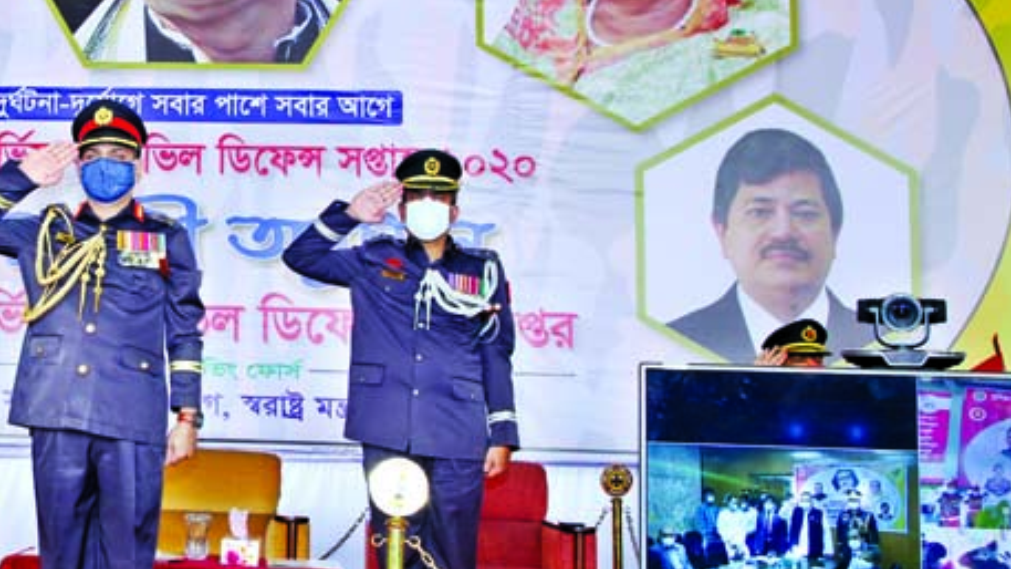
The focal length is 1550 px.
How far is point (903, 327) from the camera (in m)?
3.604
